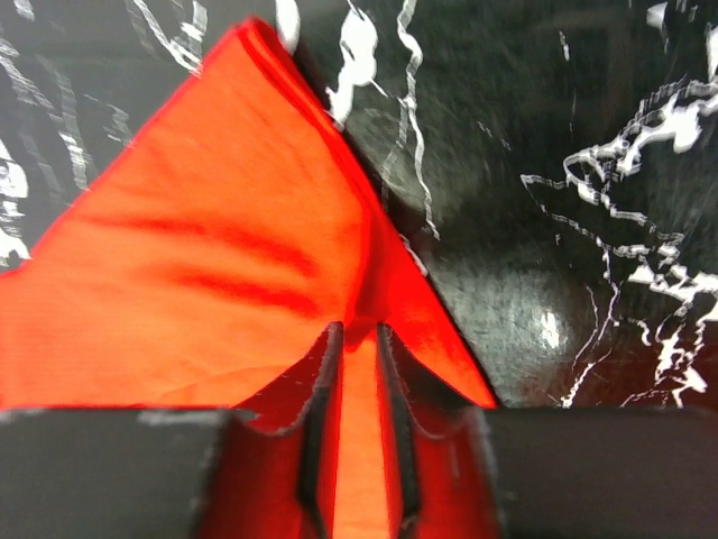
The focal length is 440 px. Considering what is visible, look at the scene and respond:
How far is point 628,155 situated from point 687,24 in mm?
34

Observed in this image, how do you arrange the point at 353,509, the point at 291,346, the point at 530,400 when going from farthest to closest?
the point at 353,509, the point at 291,346, the point at 530,400

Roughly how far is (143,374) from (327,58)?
20.6 cm

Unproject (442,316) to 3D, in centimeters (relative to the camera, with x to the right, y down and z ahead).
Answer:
(3.1, 1.6, 17.3)

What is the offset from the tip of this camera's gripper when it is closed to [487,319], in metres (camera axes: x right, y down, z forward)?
(0.049, -0.002, 0.019)

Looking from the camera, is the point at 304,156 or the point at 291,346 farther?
the point at 291,346

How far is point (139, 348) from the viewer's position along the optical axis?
24.5 centimetres

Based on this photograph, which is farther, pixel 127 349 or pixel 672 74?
pixel 127 349

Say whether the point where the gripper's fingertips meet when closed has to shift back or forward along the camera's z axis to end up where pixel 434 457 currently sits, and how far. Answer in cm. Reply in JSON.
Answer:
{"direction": "back", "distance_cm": 10.2}

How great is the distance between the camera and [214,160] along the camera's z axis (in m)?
0.179

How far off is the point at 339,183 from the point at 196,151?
0.206ft

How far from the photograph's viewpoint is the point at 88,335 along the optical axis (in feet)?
0.840

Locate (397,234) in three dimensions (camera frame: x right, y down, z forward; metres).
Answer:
(0.013, -0.015, 0.167)

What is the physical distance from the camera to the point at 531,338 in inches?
6.48

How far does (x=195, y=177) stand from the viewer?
0.184 meters

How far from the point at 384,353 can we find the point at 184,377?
17.4 cm

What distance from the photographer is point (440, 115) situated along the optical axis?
0.473 ft

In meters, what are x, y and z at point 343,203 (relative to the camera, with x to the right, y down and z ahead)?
(-0.007, -0.027, 0.168)

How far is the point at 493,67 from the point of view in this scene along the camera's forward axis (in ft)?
0.435

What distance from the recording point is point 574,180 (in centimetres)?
13.7

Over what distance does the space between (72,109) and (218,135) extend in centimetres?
8.7

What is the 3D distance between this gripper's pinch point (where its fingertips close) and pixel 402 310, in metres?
0.033

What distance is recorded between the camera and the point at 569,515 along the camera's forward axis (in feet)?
0.097

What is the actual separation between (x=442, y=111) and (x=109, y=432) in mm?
136

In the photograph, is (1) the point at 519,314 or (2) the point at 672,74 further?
(1) the point at 519,314

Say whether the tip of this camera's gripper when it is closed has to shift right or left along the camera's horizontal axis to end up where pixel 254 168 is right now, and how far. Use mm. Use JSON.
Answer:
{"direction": "left", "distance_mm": 42}

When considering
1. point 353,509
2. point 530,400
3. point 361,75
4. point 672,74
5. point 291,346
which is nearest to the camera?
point 672,74
